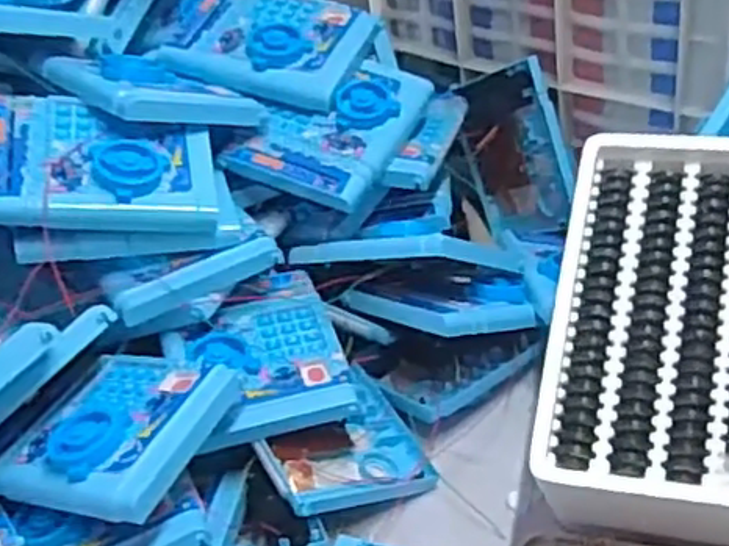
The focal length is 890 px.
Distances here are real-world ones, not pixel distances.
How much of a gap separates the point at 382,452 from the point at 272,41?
1.214 feet

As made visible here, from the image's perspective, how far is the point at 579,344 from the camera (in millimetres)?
565

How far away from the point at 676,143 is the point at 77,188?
16.68 inches

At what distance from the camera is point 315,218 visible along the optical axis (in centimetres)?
80.5

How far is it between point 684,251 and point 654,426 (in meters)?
0.124

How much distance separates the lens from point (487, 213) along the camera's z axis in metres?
0.948

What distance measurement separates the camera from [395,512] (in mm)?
669

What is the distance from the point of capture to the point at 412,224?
75.2 centimetres

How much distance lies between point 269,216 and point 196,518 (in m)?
0.302

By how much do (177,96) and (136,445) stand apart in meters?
0.295

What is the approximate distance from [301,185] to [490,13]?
27.6 centimetres

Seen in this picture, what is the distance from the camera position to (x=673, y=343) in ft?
1.790

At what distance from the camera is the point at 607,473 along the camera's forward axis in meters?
0.519

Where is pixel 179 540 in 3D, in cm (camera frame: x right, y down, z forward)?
(-12.0, 17.7, 58.6)

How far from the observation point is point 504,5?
871 millimetres

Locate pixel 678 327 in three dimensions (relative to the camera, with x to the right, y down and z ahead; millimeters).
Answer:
(200, 35, 550)

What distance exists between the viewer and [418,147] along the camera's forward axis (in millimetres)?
809

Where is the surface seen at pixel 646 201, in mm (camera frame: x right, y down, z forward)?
(194, -48, 602)
